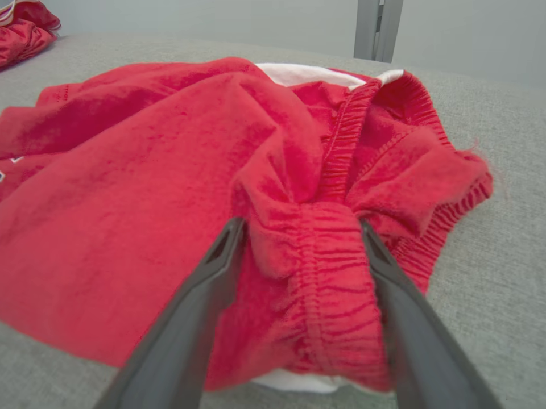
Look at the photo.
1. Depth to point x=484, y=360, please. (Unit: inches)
Around 3.7 inches.
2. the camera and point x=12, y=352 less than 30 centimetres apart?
Yes
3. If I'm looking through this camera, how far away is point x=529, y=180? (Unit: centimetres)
It's 14.2 centimetres away.
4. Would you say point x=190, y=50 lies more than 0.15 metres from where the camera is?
Yes
